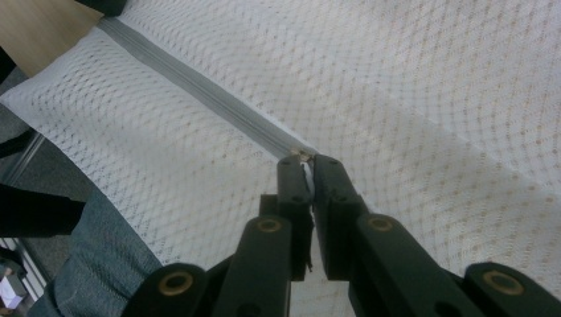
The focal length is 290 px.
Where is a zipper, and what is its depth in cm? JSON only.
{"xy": [200, 86], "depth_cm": 18.9}
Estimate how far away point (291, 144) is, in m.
0.165
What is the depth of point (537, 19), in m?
0.137
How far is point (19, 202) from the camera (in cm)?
32.5
